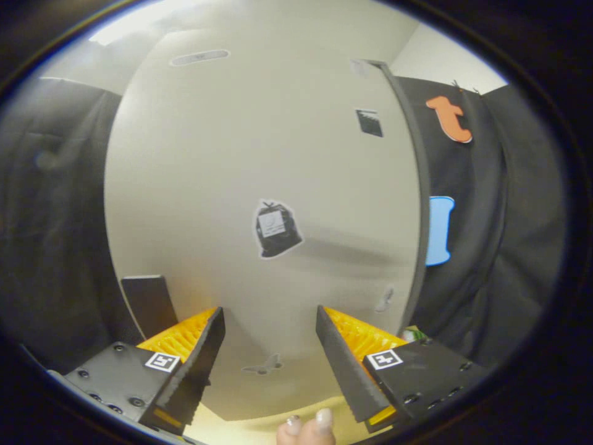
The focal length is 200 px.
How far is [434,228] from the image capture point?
0.701m

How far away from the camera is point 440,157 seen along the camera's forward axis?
642 millimetres

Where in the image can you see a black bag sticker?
(277, 228)

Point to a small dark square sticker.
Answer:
(369, 122)

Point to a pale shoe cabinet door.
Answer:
[257,161]

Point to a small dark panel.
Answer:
[147, 303]

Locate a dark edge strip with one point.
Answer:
(424, 186)

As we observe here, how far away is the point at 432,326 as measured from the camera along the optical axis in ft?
2.390

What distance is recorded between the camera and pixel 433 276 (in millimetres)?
723

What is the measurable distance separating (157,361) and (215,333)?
6.3 centimetres

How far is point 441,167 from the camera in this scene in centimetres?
64.9

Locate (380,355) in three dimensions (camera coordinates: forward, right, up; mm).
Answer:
(68, 41, -69)

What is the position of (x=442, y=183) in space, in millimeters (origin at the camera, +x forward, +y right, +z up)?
(661, 607, 187)

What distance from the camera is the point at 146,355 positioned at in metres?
0.052

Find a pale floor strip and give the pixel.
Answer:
[246, 429]

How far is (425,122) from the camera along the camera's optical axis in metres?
0.634

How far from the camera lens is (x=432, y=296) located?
0.729 meters
